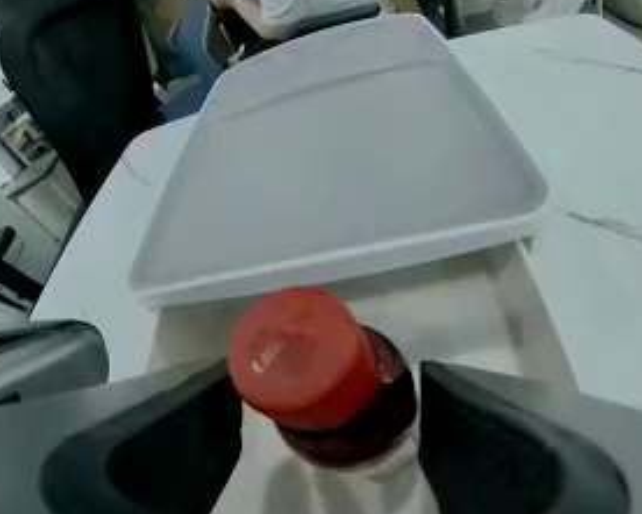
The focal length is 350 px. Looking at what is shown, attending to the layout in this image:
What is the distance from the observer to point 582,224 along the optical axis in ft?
0.60

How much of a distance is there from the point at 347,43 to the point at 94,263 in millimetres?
323

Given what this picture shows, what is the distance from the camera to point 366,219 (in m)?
0.14

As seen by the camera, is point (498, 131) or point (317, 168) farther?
point (317, 168)

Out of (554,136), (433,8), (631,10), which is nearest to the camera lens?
(554,136)

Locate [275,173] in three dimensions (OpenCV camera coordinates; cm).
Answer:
(-2.4, -4.4, 18.0)

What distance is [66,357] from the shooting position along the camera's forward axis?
103 millimetres

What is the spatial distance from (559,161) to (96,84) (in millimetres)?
694

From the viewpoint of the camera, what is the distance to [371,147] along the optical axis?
16.7 centimetres

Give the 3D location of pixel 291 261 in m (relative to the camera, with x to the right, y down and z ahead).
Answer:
(-0.011, 0.002, 0.137)

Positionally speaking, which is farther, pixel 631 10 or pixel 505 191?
pixel 631 10

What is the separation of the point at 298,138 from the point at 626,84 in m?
0.31

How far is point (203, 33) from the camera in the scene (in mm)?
1115

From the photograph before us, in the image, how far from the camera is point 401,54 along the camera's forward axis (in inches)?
8.43

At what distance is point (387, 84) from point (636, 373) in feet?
0.68

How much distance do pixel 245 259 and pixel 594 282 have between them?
0.589 ft

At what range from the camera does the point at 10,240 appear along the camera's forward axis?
547 millimetres

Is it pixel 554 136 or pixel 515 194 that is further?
pixel 554 136

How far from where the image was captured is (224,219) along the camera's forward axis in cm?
17.2

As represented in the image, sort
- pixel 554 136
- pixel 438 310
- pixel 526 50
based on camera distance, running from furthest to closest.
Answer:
pixel 526 50 > pixel 554 136 > pixel 438 310

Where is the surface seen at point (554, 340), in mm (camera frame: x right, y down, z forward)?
(83, 33, 113)

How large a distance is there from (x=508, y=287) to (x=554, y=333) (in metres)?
0.04

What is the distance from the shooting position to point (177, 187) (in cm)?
20.4
